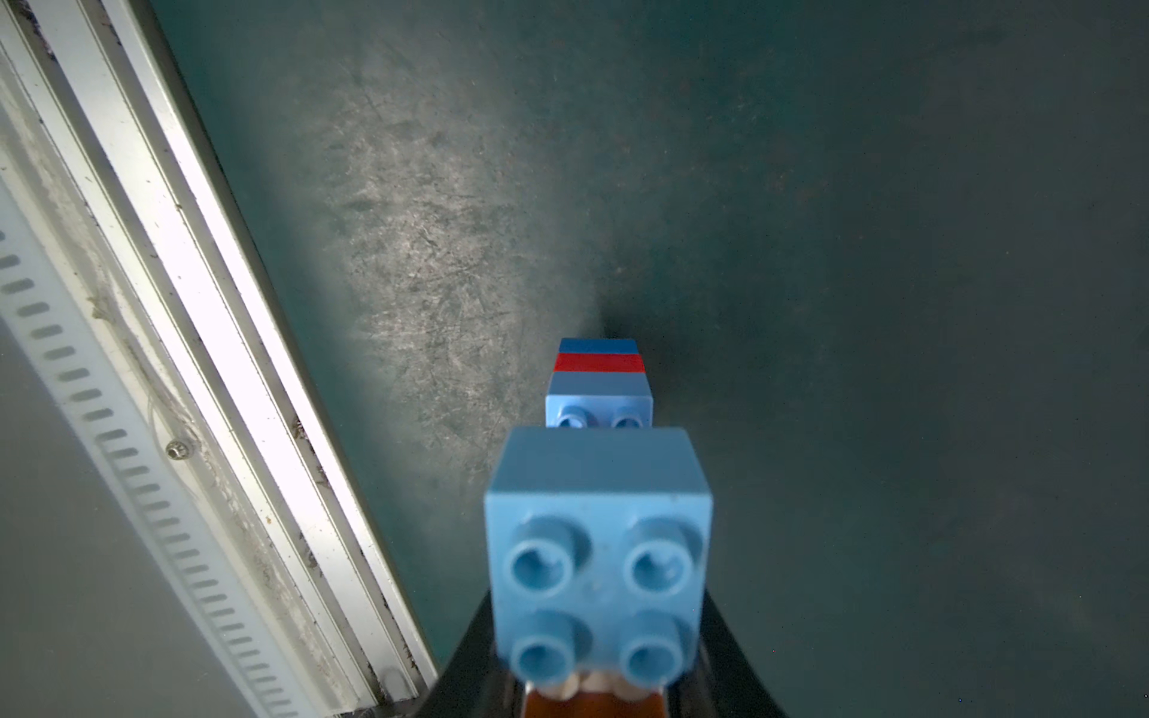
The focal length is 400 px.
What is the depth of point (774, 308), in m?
0.206
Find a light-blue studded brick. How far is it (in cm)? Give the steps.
Location: (600, 504)
Endpoints: (489, 557), (706, 559)
Size in pixels = √((706 - 489)² + (559 - 557)²) = 217 px
True size ≈ 3.1 cm
Distance from the camera = focal length · true size / size in pixels = 400 · 3.1 / 217 = 5.7 cm
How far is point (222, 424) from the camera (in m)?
0.225
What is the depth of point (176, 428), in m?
0.225
